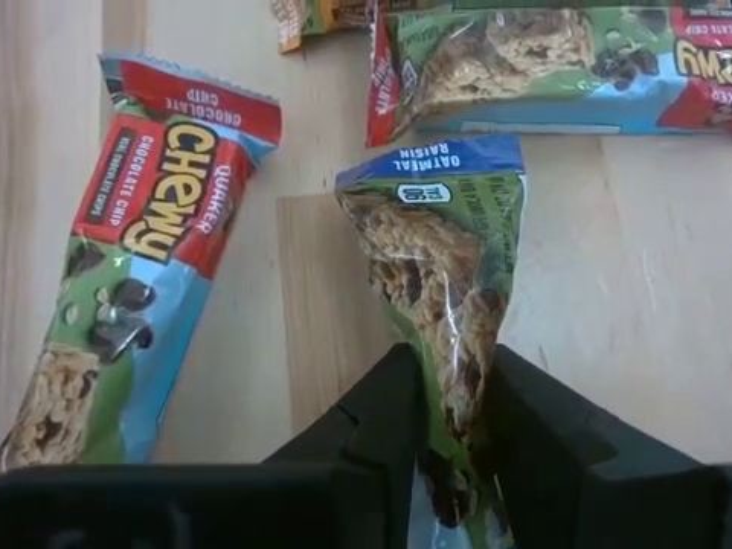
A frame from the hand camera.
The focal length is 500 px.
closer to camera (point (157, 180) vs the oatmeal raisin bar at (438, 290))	The oatmeal raisin bar at (438, 290).
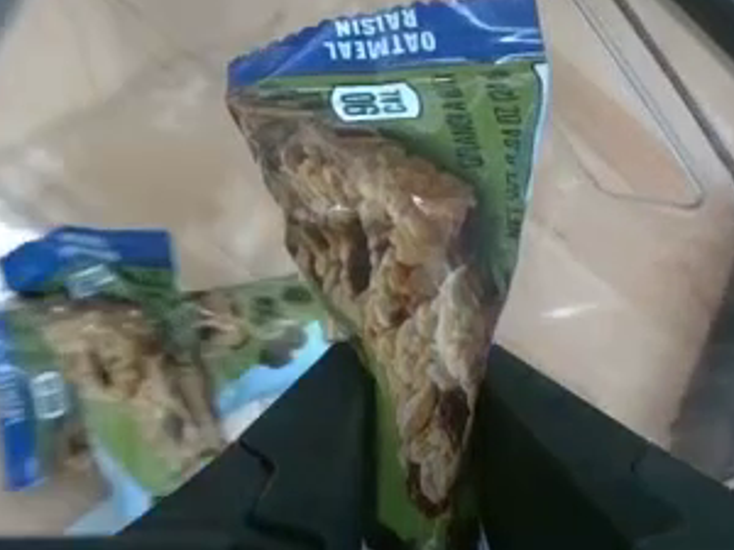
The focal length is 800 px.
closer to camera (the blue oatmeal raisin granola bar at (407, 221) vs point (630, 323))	The blue oatmeal raisin granola bar at (407, 221).
